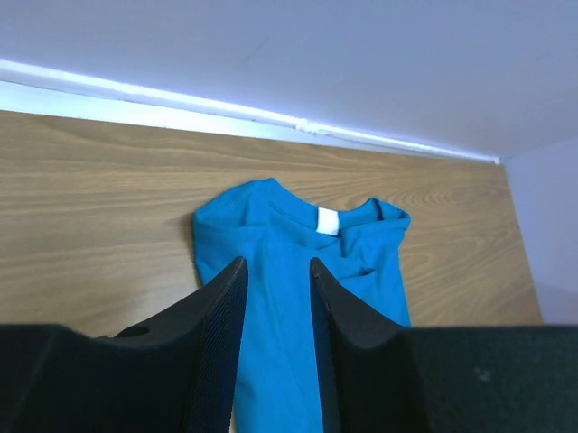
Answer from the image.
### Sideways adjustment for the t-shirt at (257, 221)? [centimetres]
2.0 centimetres to the left, roughly.

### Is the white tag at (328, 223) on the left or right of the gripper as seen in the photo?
Should be right.

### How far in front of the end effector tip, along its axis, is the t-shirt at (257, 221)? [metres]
About 0.095 metres.

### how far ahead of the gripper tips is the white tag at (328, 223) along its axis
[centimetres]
About 13.1 centimetres.

